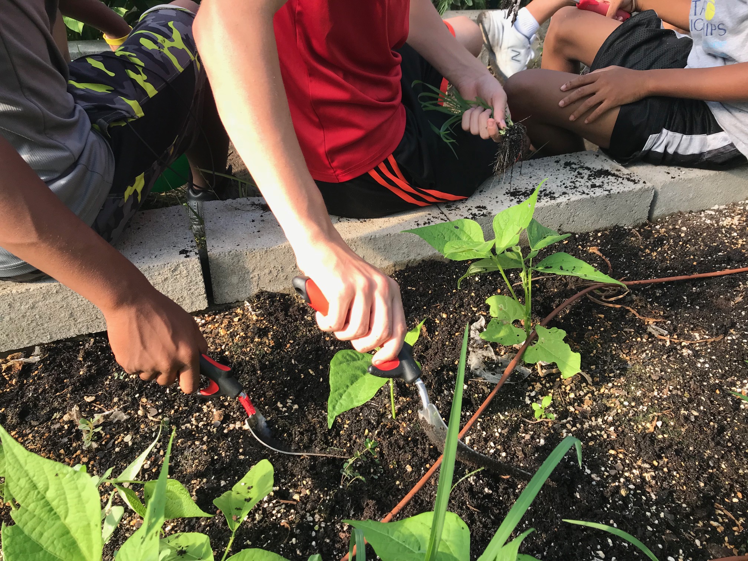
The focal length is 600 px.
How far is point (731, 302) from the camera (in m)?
0.713
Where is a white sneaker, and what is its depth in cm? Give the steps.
Location: (504, 42)
Opposite edges: (488, 10), (518, 71)
Apparent size = √((518 - 488)² + (71 - 10)²) = 68 px
Actual size ≈ 13.1 cm
Distance from the camera = focal length × actual size / apparent size = 600 × 13.1 / 68 = 115.6 cm
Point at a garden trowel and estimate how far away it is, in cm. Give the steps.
Location: (414, 378)
Opposite edges: (295, 276), (529, 476)
Apparent size = √((529 - 295)² + (476 - 276)²) = 308 px
Actual size ≈ 27.0 cm
Distance from the camera = focal length × actual size / apparent size = 600 × 27.0 / 308 = 52.6 cm
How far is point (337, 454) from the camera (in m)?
0.593
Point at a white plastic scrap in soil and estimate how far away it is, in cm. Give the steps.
Location: (489, 358)
Opposite edges: (470, 326), (512, 383)
Apparent size = √((512 - 470)² + (383 - 326)²) = 71 px
Actual size ≈ 7.9 cm
Distance from the camera = focal length × actual size / apparent size = 600 × 7.9 / 71 = 66.8 cm
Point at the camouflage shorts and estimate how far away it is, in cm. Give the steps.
Location: (141, 106)
Opposite edges: (112, 241), (164, 5)
Apparent size = √((164 - 112)² + (241 - 5)²) = 242 px
Actual size ≈ 28.3 cm
Distance from the camera = focal length × actual size / apparent size = 600 × 28.3 / 242 = 70.2 cm
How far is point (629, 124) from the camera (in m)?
0.826
